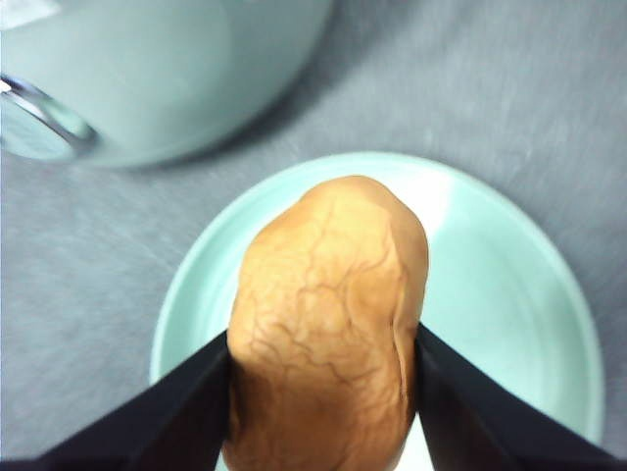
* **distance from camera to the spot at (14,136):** 21 centimeters
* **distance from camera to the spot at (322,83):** 28 centimeters
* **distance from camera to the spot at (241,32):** 20 centimeters
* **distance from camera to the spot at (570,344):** 19 centimeters
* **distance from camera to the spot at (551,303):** 20 centimeters
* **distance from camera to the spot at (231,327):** 10 centimeters
